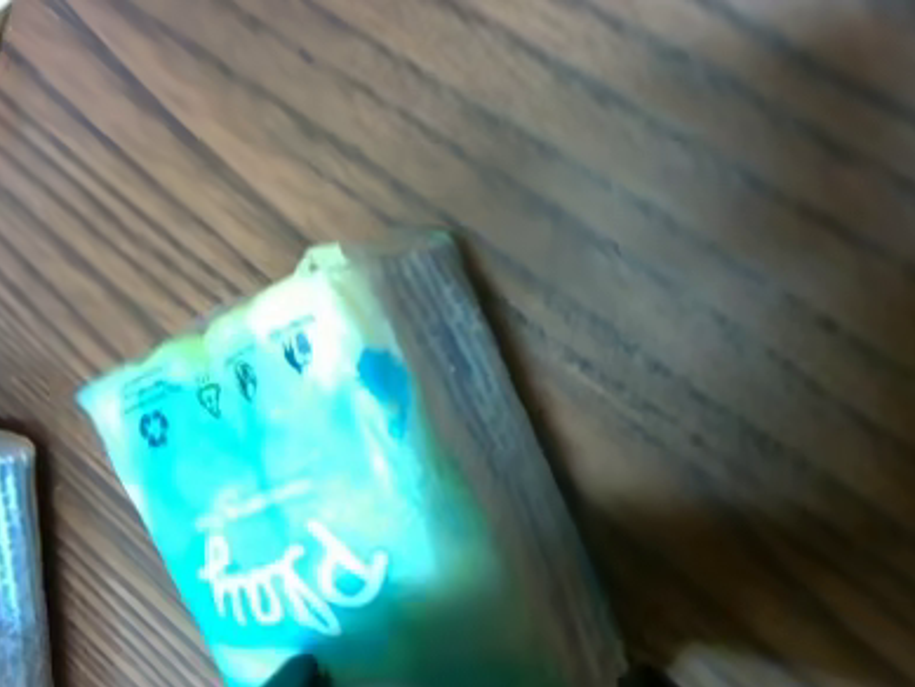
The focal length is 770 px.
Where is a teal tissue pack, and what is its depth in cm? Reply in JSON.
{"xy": [337, 518], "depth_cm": 8.5}
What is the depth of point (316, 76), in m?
0.11
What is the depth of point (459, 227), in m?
0.10
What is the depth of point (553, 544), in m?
0.10
